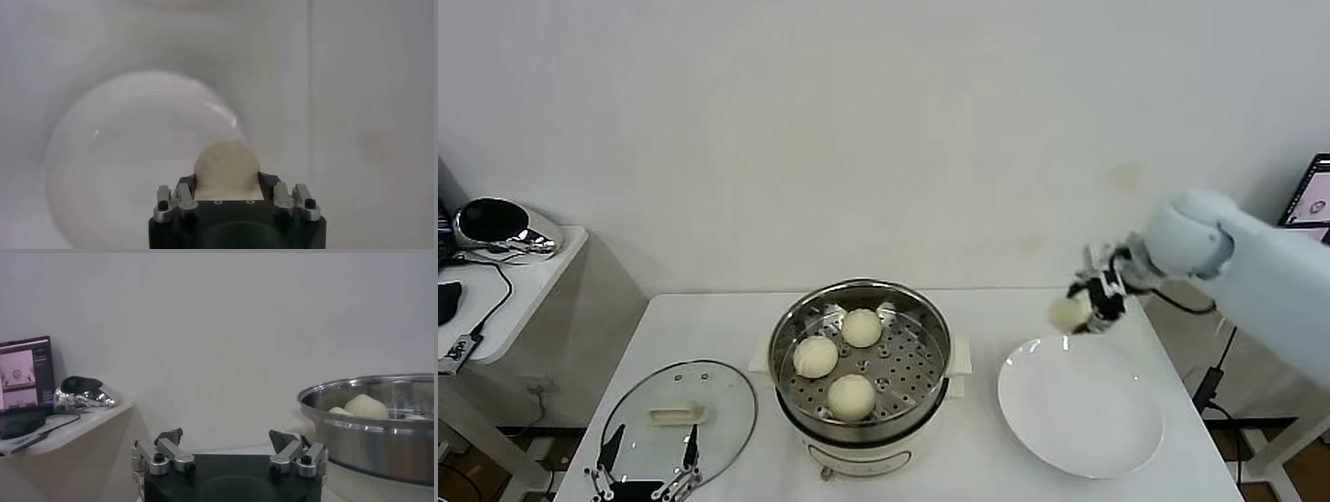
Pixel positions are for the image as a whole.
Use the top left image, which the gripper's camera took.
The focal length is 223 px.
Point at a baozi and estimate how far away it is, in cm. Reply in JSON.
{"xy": [227, 169], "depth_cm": 22.9}
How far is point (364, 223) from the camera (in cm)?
45.3
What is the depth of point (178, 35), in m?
0.386
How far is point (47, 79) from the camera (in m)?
0.322
